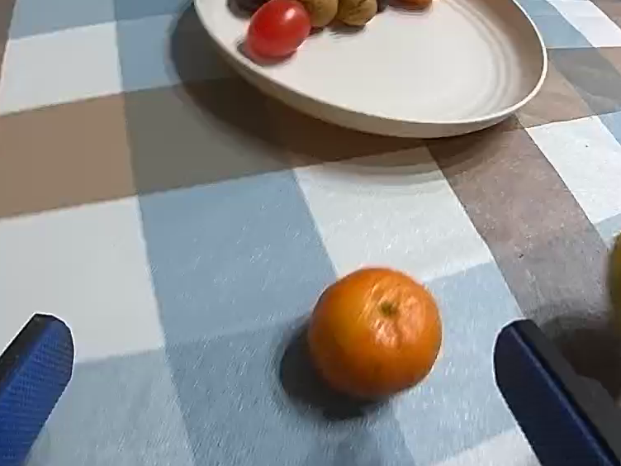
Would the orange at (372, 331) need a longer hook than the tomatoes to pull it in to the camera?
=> no
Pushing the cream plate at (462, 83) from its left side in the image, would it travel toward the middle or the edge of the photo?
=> the edge
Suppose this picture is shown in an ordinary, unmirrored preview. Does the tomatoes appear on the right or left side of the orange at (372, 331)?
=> left
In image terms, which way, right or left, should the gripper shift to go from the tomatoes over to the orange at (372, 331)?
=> right
